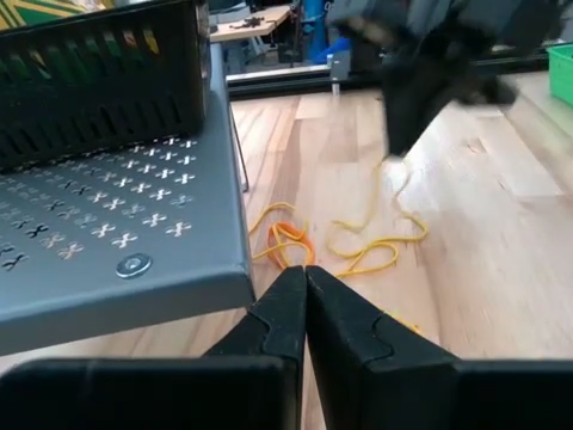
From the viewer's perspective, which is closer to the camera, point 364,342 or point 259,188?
point 364,342

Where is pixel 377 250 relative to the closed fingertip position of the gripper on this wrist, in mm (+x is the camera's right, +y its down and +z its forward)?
(70, 9, 217)

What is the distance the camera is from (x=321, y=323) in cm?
8.4

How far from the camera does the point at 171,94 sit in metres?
0.155

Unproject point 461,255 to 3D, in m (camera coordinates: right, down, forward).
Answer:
(0.137, 0.031, 0.308)

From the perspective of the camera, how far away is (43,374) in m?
0.034

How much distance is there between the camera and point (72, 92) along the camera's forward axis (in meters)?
0.146

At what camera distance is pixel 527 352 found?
232 millimetres

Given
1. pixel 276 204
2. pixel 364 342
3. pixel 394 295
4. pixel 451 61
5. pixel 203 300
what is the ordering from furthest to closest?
pixel 276 204 → pixel 451 61 → pixel 394 295 → pixel 203 300 → pixel 364 342

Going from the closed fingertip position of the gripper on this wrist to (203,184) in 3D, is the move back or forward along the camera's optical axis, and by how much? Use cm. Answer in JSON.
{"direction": "forward", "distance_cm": 2.2}

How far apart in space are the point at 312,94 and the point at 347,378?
656mm

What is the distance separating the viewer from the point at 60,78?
142 millimetres

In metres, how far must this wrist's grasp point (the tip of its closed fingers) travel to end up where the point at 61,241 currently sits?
0.074

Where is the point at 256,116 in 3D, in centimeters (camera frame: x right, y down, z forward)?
(-5.0, -16.0, 62.9)

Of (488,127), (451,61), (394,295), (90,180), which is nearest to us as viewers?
(90,180)

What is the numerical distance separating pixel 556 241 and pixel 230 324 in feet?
0.847

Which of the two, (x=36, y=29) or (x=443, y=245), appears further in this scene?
(x=443, y=245)

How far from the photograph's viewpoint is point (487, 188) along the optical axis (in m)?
0.376

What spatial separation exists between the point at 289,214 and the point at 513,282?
19.8 cm

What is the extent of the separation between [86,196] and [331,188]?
1.002ft

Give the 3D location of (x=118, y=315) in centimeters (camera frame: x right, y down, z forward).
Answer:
(-4.1, 2.5, 9.3)

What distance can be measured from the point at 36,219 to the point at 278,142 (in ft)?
1.389

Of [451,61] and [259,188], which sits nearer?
[451,61]

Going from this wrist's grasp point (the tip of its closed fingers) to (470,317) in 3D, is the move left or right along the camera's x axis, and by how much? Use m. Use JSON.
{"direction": "right", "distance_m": 0.116}

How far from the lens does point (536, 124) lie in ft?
1.548

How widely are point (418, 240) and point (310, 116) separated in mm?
325

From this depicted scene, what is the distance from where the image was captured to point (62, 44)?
0.134 metres
